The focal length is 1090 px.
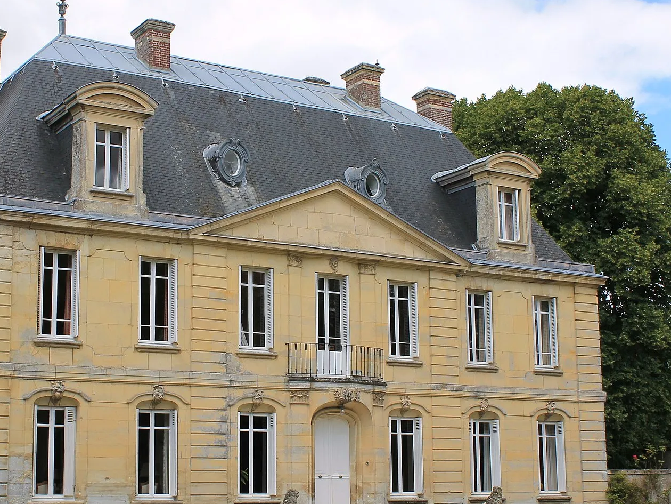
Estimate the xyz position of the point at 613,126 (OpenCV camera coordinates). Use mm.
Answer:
(8246, -3727, 33005)

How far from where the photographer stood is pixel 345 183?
80.0 feet

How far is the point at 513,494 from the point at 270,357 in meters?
7.12

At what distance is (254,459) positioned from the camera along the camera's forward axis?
73.3ft

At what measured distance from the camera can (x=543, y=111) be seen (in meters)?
34.3

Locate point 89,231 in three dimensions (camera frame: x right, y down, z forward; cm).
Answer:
(-476, -40, 2087)

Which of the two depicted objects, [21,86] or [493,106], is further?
[493,106]

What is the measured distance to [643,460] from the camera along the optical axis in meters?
33.4

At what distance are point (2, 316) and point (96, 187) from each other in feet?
10.5

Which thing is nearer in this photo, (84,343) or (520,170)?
(84,343)

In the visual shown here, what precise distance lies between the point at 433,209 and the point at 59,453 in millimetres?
11492

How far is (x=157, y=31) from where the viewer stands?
2616 cm

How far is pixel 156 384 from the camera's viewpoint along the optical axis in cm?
2119

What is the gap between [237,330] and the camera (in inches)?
883

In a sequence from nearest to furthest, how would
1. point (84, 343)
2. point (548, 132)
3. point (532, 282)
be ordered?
point (84, 343)
point (532, 282)
point (548, 132)

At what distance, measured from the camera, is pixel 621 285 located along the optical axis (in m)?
31.8

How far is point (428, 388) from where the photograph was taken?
81.3 ft

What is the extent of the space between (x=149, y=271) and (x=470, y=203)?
9.43 m

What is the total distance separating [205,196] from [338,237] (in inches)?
121

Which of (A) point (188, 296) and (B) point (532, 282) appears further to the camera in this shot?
(B) point (532, 282)

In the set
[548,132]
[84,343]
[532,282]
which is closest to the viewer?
[84,343]

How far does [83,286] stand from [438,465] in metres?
9.09

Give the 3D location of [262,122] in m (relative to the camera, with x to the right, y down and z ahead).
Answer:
(-1.77, -3.14, 26.40)
